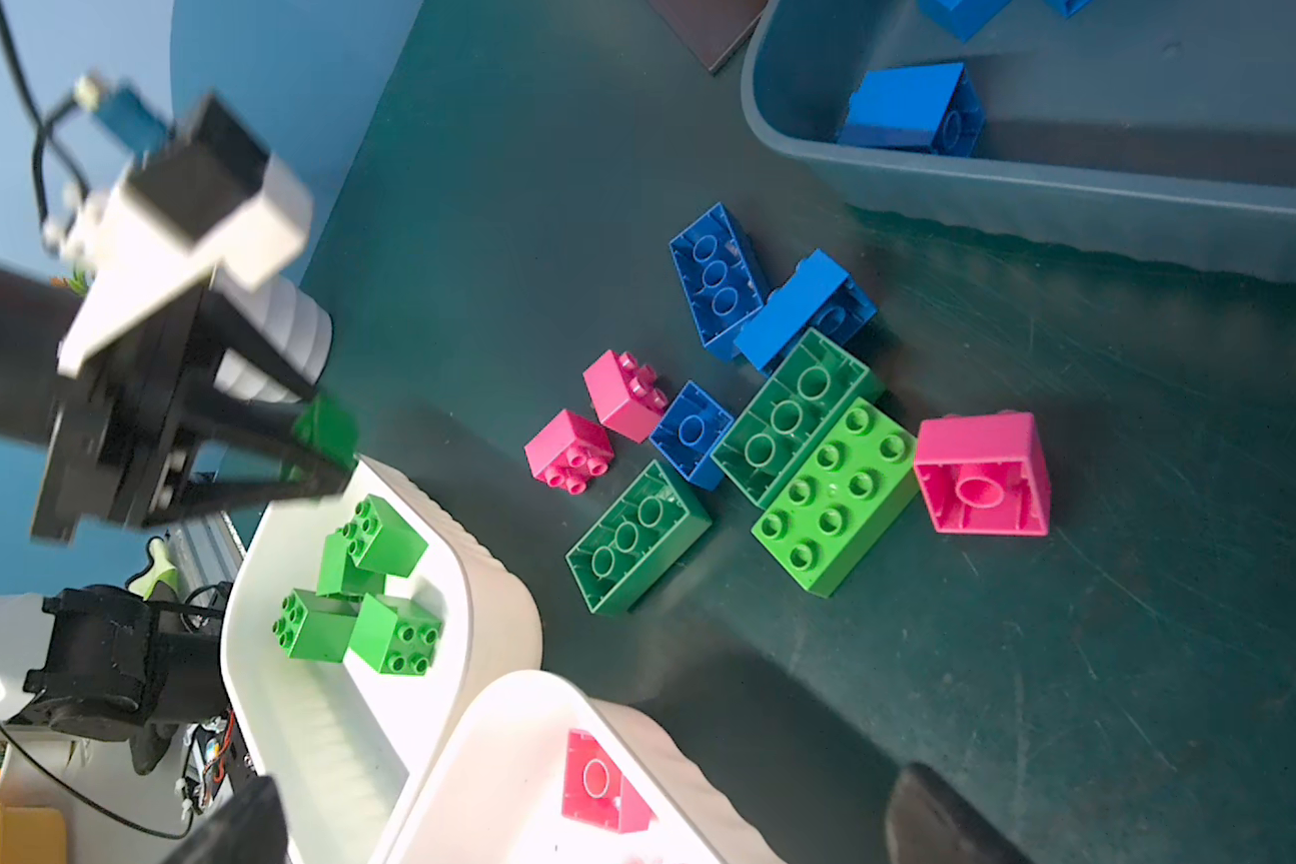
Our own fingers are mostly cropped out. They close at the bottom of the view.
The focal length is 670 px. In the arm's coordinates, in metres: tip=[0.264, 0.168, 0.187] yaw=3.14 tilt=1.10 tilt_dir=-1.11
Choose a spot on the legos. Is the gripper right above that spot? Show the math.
Legos: at (834, 494)
Going straight down, the gripper lands at: (927, 785)
Error right in the picture: about -0.006 m
Error up in the picture: about 0.089 m
Picture right, in the arm's axes = (cos(yaw), sin(yaw)) = (cos(3.14), sin(3.14)) = (-1.000, 0.002)
Picture up, in the arm's axes = (-sin(yaw), cos(yaw)) = (-0.002, -1.000)
Move = error right * picture right + error up * picture up = -0.006 * (-1.000, 0.002) + 0.089 * (-0.002, -1.000) = (0.006, -0.089) m
Goal = tip + move = (0.264, 0.168) + (0.006, -0.089) = (0.270, 0.079) m
Distance to move = sqrt(0.006^2 + (-0.089)^2) = 0.089 m
Lined up (within 0.02 m)? 0.089 >= 0.02, so no
